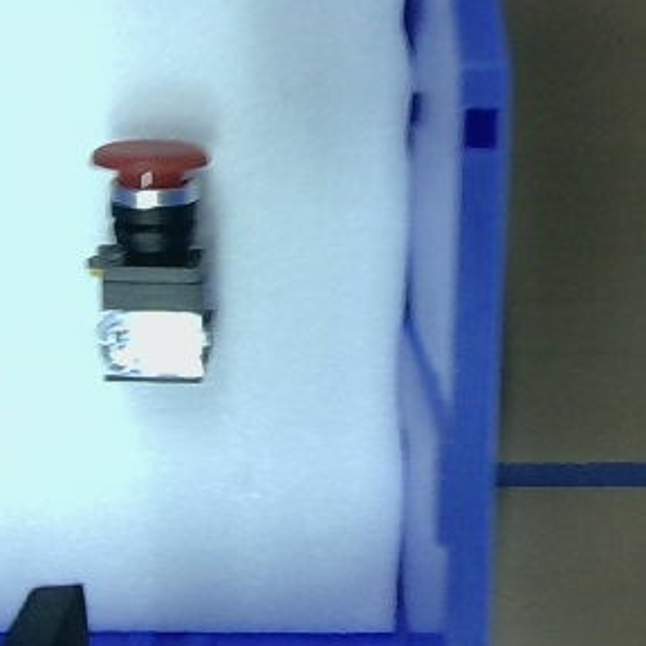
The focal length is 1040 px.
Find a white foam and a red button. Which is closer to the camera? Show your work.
White foam: pixel (234, 499), depth ≈ 37.9 cm
Red button: pixel (144, 162), depth ≈ 32.6 cm
Comparison: 32.6 < 37.9
Answer: red button
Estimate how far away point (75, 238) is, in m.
0.365
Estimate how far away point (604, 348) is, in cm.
40.5
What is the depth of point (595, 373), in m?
0.407
